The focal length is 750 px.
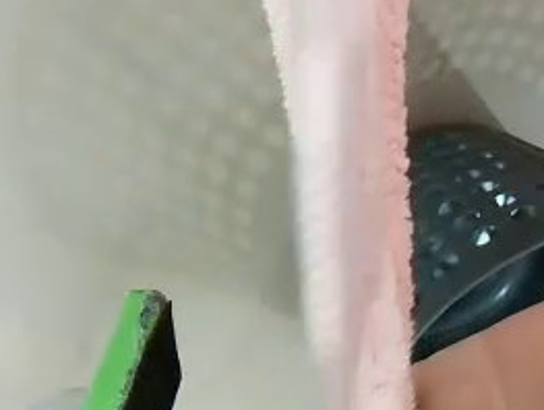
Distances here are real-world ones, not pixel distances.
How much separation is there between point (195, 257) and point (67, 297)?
0.306 ft

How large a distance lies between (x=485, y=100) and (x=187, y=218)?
220 mm

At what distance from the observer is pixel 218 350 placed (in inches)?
21.55

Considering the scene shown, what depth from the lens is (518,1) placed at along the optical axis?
0.47m

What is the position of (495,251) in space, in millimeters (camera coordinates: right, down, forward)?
(101, 23, 331)

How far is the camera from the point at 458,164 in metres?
0.43

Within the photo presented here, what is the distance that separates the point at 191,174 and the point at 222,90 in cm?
6.0

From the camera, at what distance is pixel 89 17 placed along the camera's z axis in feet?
1.38

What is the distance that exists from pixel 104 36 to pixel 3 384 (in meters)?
0.27

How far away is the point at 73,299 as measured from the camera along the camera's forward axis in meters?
0.50

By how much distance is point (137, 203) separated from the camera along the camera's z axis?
0.48m

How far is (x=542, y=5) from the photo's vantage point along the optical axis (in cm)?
48.0

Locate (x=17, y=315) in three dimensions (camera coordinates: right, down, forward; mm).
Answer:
(-177, 79, 498)

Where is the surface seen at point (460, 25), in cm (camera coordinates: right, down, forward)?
(12.4, -11.8, 47.4)

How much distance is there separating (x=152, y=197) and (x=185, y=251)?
0.05 metres

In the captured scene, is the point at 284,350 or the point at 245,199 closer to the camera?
the point at 245,199

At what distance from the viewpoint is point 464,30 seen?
47.6cm

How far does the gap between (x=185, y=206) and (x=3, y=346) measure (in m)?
0.17

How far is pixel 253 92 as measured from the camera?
464 mm
